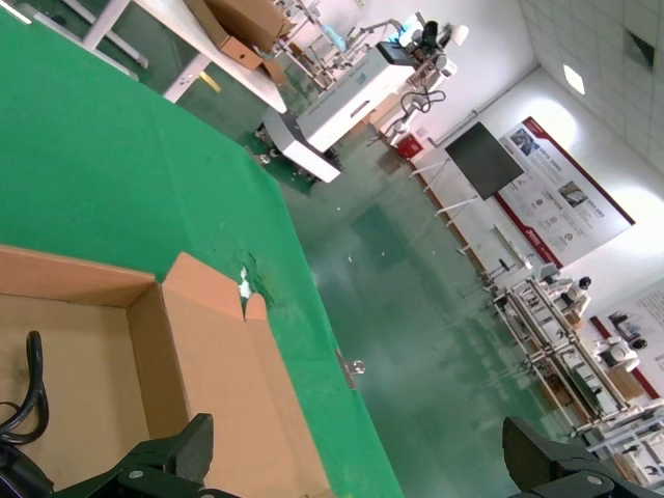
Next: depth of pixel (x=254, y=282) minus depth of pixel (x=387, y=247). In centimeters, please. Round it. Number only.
-366
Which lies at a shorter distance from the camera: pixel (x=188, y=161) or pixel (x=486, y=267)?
pixel (x=188, y=161)
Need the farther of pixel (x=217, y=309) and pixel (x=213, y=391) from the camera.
pixel (x=217, y=309)
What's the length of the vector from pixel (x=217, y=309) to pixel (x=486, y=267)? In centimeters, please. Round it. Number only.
642
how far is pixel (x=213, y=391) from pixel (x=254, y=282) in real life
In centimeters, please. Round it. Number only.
26
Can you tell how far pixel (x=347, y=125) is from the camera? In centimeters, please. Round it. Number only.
309
